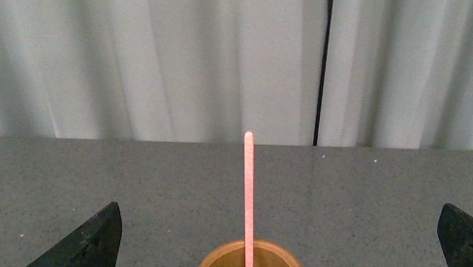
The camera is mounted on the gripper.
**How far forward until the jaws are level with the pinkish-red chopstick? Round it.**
0.18 metres

